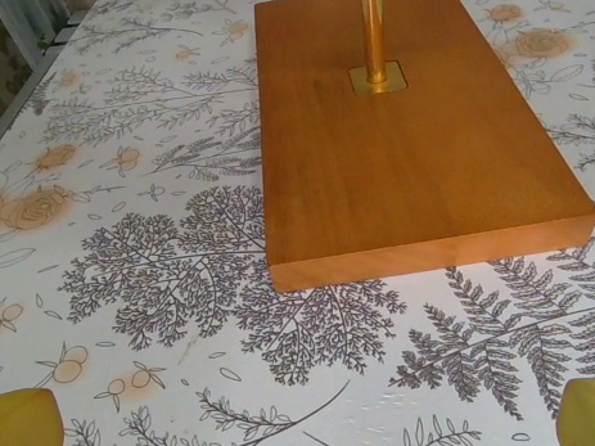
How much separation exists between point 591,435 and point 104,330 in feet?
0.559

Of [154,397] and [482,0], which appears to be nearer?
[154,397]

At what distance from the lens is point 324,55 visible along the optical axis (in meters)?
0.270

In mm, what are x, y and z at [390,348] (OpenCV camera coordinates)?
(32, 44, 174)

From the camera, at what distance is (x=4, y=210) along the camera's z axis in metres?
0.257

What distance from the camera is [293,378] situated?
0.173m

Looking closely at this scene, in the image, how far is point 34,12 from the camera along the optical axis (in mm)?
434

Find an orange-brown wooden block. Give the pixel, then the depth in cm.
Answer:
(410, 135), 21.8 cm

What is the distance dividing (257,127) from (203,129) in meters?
0.031

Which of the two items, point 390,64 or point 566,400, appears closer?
point 566,400

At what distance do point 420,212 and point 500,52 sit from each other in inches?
5.69

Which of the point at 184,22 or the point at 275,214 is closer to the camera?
the point at 275,214

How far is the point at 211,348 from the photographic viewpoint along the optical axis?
0.185 meters

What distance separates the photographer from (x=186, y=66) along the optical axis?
0.320 metres

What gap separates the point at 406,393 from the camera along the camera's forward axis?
163 mm

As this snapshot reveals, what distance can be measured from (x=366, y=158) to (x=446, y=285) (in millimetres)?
63

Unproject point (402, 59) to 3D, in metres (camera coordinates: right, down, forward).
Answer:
(0.054, -0.084, 0.256)

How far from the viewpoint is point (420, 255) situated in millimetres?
185
